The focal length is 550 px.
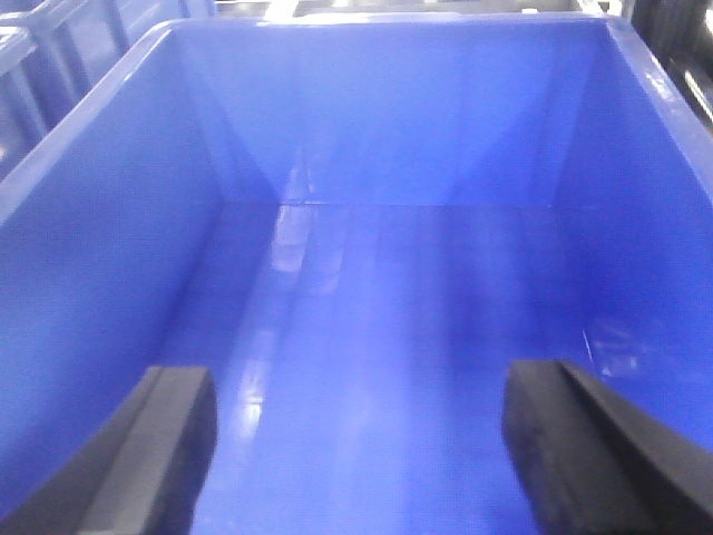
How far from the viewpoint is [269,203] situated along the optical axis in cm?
51.6

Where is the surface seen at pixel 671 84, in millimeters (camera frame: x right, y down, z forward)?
(189, -99, 334)

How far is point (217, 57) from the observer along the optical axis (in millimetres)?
434

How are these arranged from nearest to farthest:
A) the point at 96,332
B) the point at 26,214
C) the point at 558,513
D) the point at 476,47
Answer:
the point at 558,513
the point at 26,214
the point at 96,332
the point at 476,47

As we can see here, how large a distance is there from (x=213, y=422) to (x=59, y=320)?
0.22 metres

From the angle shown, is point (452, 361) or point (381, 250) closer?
point (452, 361)

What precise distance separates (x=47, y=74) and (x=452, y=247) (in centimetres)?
37.8

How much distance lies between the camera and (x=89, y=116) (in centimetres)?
33.1

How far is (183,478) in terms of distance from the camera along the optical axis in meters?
0.09

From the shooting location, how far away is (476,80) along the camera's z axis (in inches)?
16.76

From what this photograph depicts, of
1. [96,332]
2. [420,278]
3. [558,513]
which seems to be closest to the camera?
[558,513]

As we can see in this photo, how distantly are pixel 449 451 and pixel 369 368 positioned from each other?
78 mm

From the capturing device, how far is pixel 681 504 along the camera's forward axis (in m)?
0.07

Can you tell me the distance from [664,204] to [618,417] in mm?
242

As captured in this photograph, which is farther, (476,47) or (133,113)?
(476,47)

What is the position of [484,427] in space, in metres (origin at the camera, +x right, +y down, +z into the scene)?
(0.080, 0.112, 0.347)

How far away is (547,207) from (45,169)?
0.39 metres

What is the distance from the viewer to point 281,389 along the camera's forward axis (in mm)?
376

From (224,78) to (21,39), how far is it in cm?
16.9

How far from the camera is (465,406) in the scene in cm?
35.9

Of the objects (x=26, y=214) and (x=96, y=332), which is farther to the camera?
(x=96, y=332)

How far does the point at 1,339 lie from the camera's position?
25.1 cm

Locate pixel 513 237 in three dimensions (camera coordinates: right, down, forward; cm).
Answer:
(13.4, -0.9, 47.2)
